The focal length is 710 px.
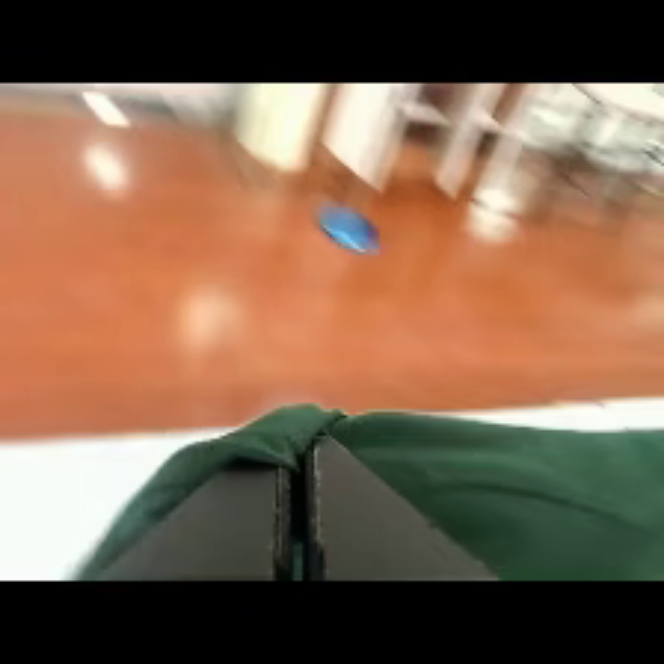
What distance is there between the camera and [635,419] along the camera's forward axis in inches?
44.96

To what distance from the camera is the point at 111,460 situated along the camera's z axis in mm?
805

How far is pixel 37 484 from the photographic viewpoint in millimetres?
759

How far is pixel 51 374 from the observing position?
3.049 feet

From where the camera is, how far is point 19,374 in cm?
91.6

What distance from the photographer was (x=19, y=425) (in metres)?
0.859

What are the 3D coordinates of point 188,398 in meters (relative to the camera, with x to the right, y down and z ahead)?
(-0.166, 0.076, 0.979)

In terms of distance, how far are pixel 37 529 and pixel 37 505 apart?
0.089 ft

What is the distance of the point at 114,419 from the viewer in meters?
0.909

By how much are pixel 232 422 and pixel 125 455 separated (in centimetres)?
19.0

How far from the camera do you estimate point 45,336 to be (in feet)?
3.215

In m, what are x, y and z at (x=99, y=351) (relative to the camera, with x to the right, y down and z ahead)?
(-0.292, 0.010, 0.992)

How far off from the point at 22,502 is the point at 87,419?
17.2cm

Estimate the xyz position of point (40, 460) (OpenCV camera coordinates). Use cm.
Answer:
(-29.4, 12.8, 77.8)

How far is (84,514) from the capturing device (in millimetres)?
752
